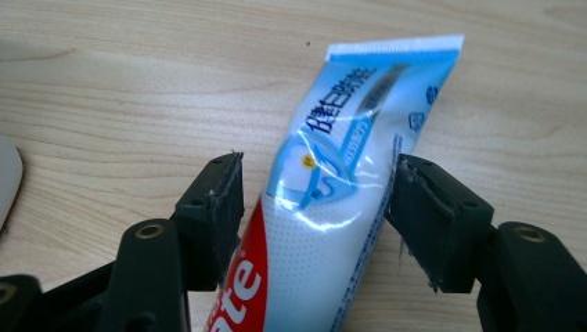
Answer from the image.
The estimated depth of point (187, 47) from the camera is 0.152 m.
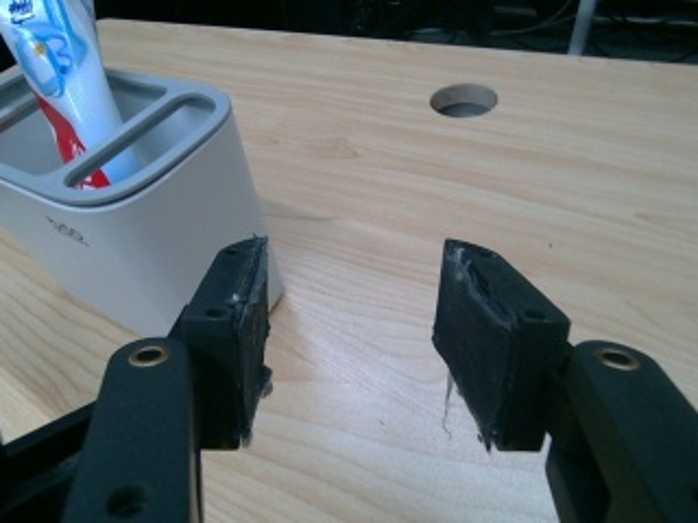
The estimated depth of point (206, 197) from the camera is 0.177 m.
